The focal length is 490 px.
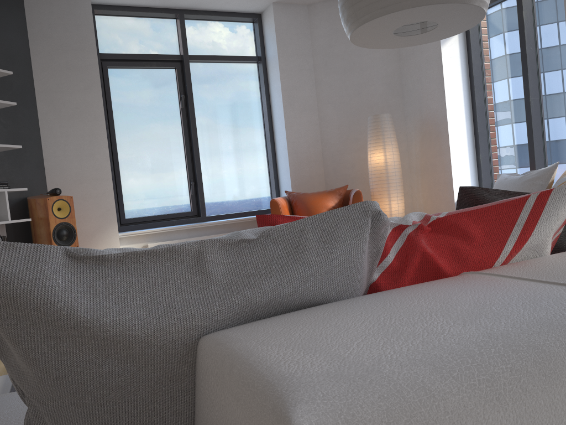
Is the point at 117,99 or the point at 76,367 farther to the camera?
the point at 117,99

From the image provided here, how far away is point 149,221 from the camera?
17.9 feet

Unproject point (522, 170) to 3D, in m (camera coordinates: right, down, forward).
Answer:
(2.30, -0.41, 4.71)

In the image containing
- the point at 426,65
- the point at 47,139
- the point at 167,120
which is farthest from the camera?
the point at 167,120

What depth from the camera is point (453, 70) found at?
4924 mm

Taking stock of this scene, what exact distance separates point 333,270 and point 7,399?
990mm

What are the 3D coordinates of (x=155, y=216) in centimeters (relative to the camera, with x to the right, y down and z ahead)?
(-142, 4, 545)

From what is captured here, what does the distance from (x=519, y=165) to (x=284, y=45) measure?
9.36 ft

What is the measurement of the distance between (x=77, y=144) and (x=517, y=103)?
424 cm

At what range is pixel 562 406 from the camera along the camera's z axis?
0.40 metres

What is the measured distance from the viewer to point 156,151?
18.0ft

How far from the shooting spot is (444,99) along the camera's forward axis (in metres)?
4.90

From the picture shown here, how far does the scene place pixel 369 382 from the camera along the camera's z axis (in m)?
0.36

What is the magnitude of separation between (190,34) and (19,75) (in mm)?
1974

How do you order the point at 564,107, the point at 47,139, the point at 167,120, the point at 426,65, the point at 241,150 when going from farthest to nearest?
the point at 241,150 > the point at 167,120 > the point at 426,65 > the point at 47,139 > the point at 564,107

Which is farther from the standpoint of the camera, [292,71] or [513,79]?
[292,71]

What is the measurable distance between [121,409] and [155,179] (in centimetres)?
513

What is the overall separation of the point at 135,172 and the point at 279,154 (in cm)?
167

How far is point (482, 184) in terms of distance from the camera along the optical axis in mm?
5014

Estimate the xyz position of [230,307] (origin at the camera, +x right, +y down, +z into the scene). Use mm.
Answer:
(-60, 108, 557)

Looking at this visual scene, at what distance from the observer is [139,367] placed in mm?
542

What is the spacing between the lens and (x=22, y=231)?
4335mm

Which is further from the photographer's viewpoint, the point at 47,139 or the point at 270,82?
the point at 270,82
